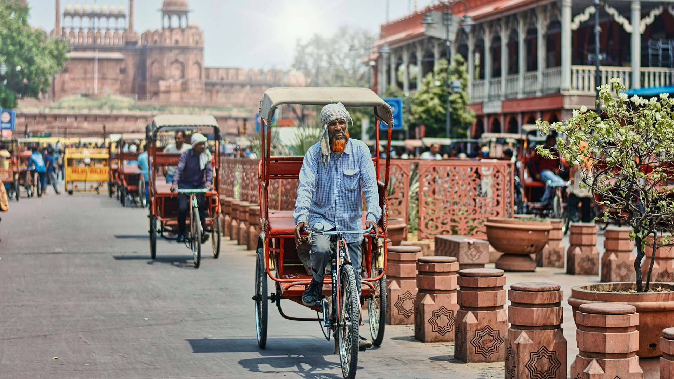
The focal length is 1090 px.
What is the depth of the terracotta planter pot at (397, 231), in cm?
1335.9
